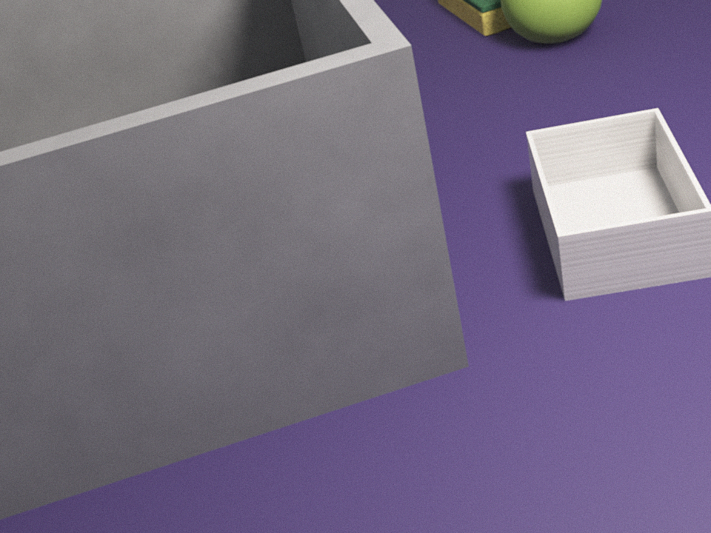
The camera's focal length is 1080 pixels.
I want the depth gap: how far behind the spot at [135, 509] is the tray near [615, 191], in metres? Depth difference is 0.129 m.
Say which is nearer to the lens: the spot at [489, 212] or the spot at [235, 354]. I'd say the spot at [235, 354].
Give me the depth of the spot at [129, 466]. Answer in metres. The camera is 0.504 m from the spot at [129, 466].
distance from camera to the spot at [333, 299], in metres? 0.484 m from the camera.
